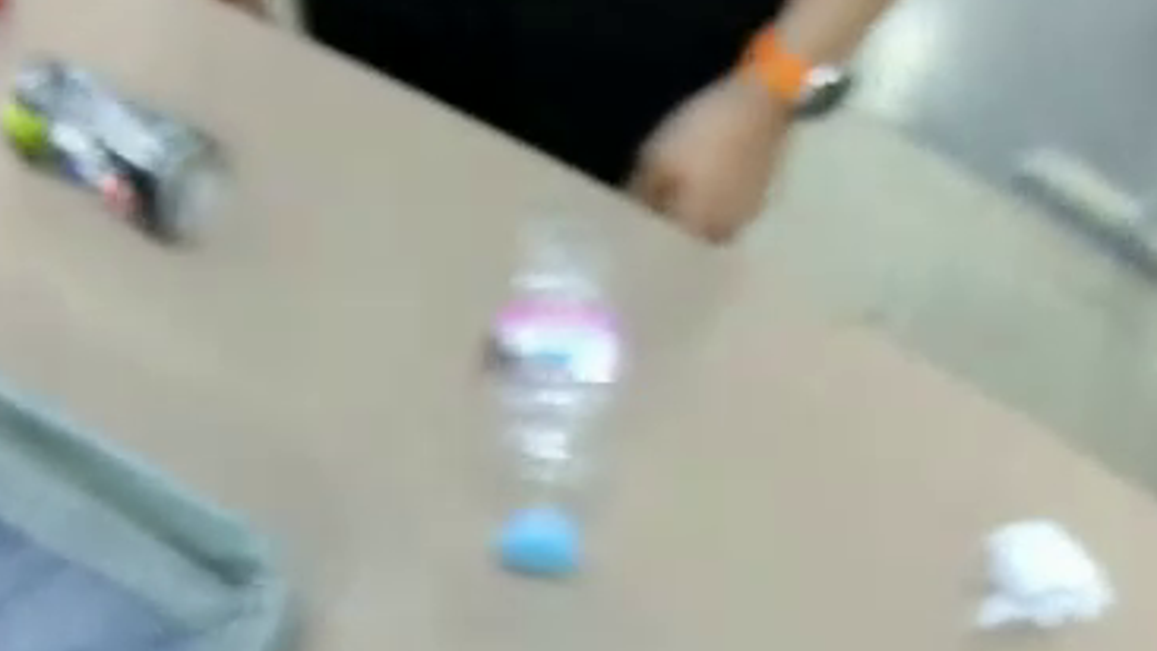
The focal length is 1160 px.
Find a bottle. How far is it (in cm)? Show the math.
Location: (557, 342)
Edges: (497, 391), (606, 409)
Apparent size = √((606 − 497)² + (409 − 391)²) = 110 px
Physical size ≈ 5.2 cm
Distance = focal length × physical size ÷ apparent size = 1160 × 5.2 ÷ 110 = 54.8 cm
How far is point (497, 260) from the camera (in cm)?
57.6
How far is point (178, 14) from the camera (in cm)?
62.8
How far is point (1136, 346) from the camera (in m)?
1.702
